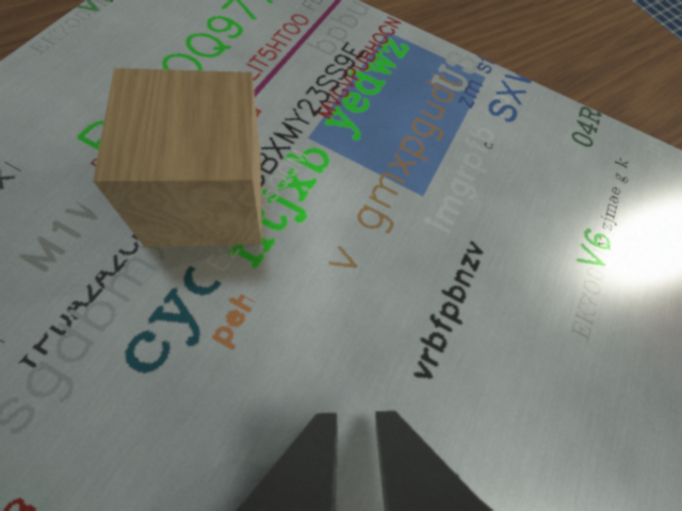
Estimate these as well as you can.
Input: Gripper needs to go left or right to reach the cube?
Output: Left
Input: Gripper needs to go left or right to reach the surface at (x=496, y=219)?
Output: Right
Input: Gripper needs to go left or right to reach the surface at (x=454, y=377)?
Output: Right
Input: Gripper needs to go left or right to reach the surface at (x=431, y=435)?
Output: Right
